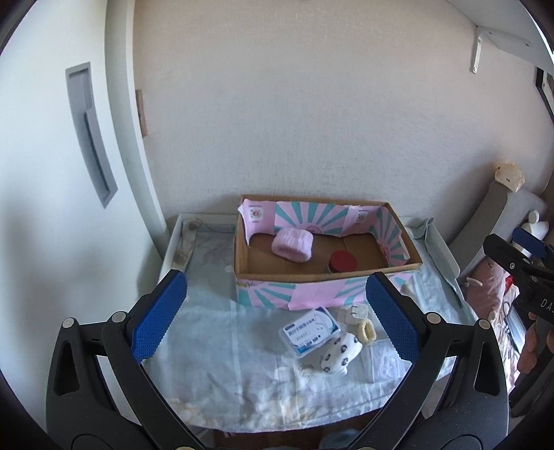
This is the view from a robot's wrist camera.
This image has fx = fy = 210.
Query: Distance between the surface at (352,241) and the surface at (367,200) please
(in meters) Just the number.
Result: 0.104
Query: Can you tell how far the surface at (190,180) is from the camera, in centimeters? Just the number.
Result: 37.4
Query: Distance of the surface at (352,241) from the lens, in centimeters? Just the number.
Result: 47.9
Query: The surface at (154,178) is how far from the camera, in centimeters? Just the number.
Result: 35.9
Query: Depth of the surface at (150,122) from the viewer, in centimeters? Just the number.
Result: 28.4
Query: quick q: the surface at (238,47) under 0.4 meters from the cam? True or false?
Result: true
